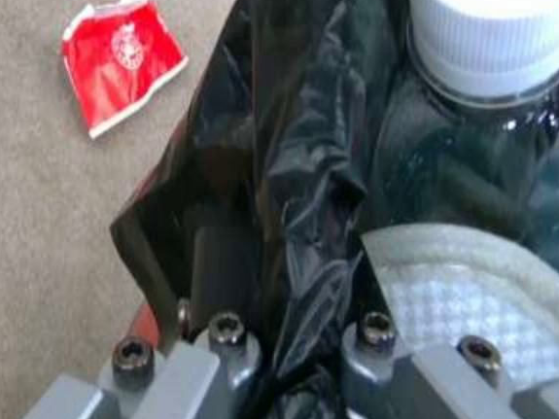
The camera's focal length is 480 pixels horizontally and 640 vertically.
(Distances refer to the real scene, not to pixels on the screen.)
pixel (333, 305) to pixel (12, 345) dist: 0.41 metres
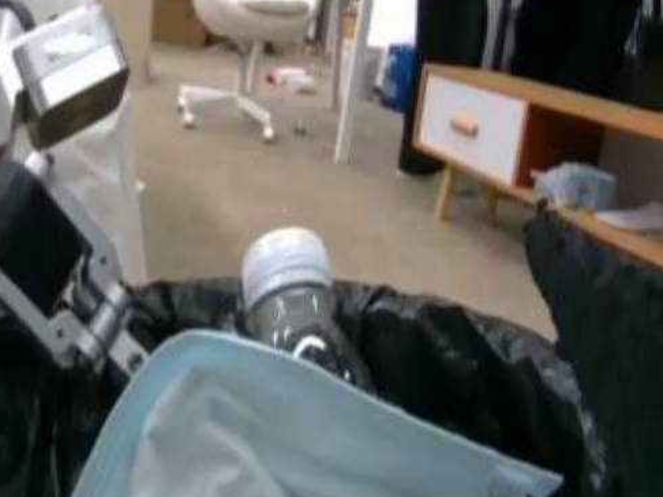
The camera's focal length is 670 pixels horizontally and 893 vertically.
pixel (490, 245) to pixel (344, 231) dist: 0.46 metres
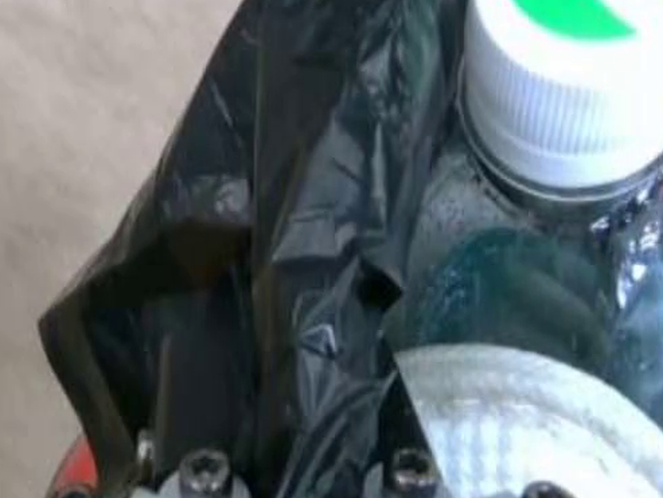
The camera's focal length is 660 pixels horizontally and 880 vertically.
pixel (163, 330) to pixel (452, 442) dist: 0.05 metres
